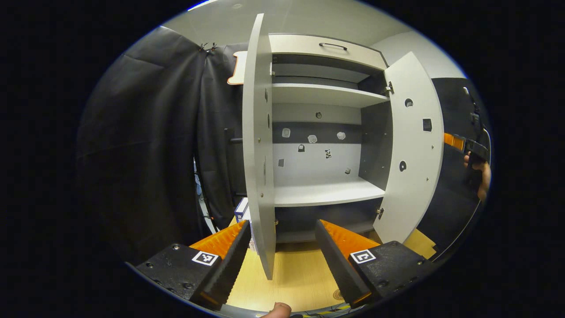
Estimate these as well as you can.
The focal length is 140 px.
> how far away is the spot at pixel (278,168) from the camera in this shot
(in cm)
72.8 cm
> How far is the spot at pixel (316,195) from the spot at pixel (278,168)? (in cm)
28.3 cm
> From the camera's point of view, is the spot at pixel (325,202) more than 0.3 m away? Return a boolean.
true
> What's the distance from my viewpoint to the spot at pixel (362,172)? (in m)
0.685 m
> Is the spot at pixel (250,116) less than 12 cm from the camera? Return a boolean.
false
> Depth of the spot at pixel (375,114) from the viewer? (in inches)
20.7 in
